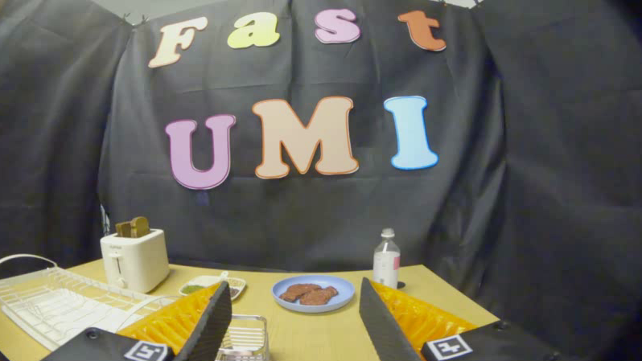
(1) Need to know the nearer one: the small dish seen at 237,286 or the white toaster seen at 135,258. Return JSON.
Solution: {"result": "white toaster"}
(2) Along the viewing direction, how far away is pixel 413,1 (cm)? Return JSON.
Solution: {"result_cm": 96.8}
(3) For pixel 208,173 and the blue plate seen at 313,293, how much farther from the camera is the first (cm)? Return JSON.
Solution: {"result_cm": 35.0}
